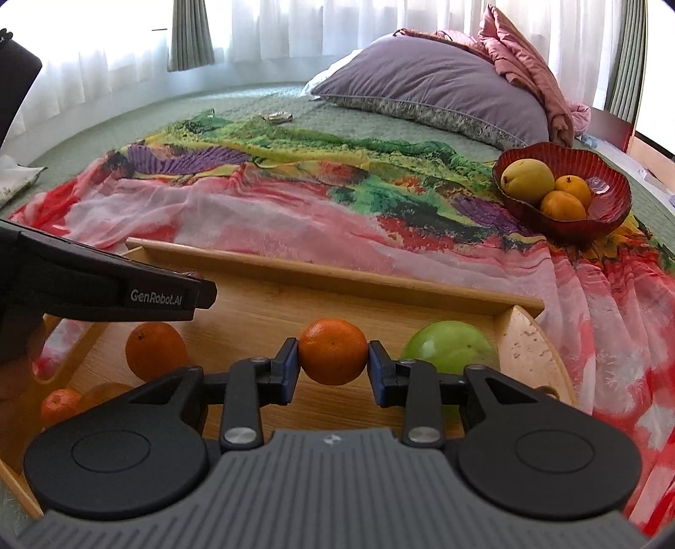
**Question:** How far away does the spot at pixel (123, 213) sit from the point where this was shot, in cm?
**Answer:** The z-distance from the camera to the spot at pixel (123, 213) is 33.5 cm.

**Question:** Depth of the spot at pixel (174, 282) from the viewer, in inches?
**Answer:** Seen from the camera, the spot at pixel (174, 282) lies at a depth of 4.6 in.

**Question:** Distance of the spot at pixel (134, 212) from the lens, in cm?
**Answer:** Seen from the camera, the spot at pixel (134, 212) lies at a depth of 33.3 cm.

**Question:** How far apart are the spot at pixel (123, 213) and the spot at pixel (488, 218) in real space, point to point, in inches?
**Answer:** The straight-line distance between the spot at pixel (123, 213) and the spot at pixel (488, 218) is 17.8 in.

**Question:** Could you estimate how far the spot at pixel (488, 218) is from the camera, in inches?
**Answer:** The estimated depth of the spot at pixel (488, 218) from the camera is 13.3 in.

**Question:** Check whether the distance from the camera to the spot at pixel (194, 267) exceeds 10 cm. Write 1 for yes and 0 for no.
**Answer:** 1

